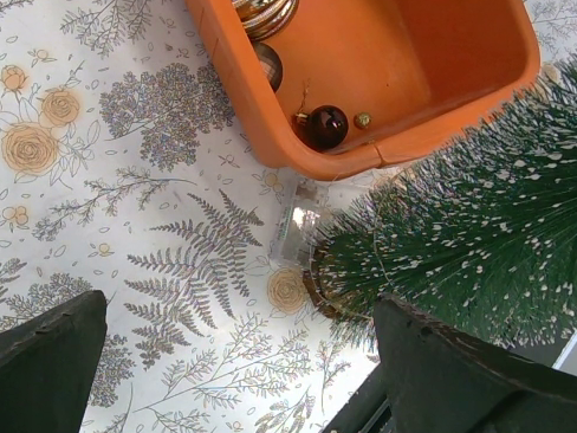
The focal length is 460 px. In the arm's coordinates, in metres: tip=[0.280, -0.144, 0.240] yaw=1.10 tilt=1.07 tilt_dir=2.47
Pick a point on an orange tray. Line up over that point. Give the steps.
Orange tray: at (423, 47)
Spot straight below the gripper: (141, 313)
Gap right in the picture ≈ 0.268 m
Gap up in the picture ≈ 0.271 m
Picture right, in the arm's axes = (cos(yaw), sin(yaw)) = (cos(1.10), sin(1.10)) = (0.454, 0.891)
Picture up, in the arm's axes = (-sin(yaw), cos(yaw)) = (-0.891, 0.454)
Move = gap right * picture right + gap up * picture up = 0.268 * (0.454, 0.891) + 0.271 * (-0.891, 0.454) = (-0.120, 0.362) m
Goal = tip + move = (0.280, -0.144) + (-0.120, 0.362) = (0.160, 0.218) m
Distance to move = sqrt((-0.120)^2 + 0.362^2) = 0.381 m
Lined up to begin with (within 0.02 m)? 0.381 >= 0.02, so no
